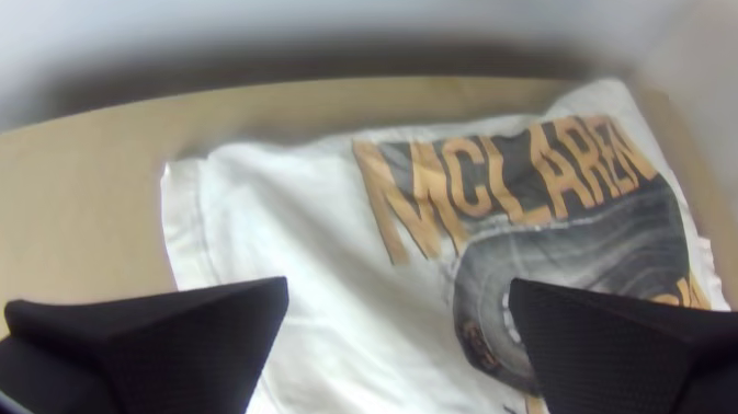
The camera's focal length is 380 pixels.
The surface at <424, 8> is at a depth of 51.5 centimeters.
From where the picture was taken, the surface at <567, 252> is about 32.2 centimeters away.
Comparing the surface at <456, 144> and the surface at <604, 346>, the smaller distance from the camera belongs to the surface at <604, 346>.
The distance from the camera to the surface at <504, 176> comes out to 33.6 centimeters.
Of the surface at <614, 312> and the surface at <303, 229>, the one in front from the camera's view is the surface at <614, 312>.
